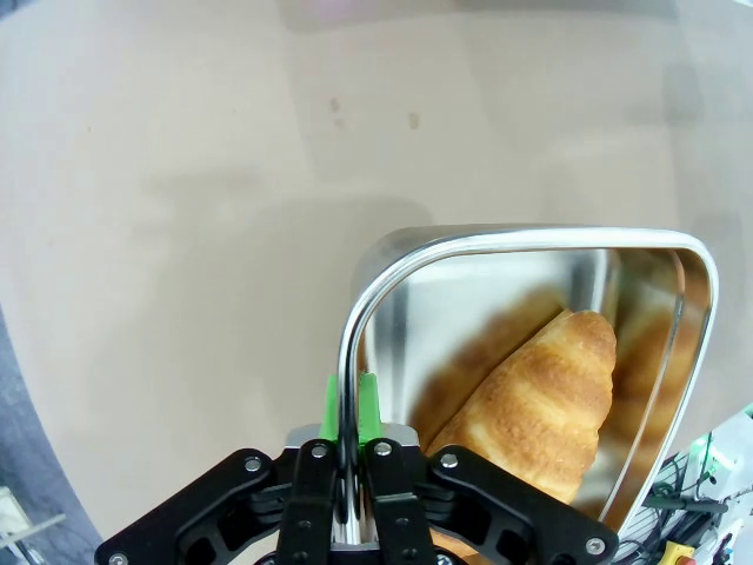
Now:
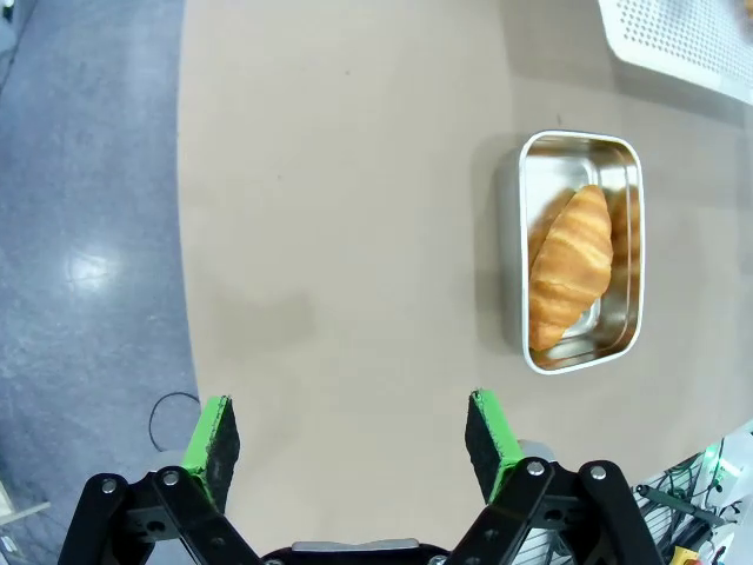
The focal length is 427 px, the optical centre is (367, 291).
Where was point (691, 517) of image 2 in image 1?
[682, 511]
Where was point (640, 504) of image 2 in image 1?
hidden
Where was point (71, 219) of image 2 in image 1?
hidden
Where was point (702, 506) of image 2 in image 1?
[696, 498]
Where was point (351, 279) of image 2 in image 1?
[127, 330]
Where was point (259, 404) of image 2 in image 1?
[89, 444]
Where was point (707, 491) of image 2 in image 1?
[698, 484]
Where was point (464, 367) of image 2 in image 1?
[265, 408]
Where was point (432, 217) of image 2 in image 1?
[190, 256]
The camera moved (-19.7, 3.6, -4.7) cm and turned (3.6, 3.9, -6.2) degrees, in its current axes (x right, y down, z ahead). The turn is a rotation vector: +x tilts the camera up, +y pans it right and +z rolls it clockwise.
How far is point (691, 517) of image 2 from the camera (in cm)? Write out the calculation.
Same point in image 1: (682, 511)
Lens distortion: too large to triangulate
Depth ~ 69.9 cm
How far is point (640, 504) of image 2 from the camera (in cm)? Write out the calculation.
Same point in image 1: hidden, so can't triangulate
Depth ~ 63.1 cm
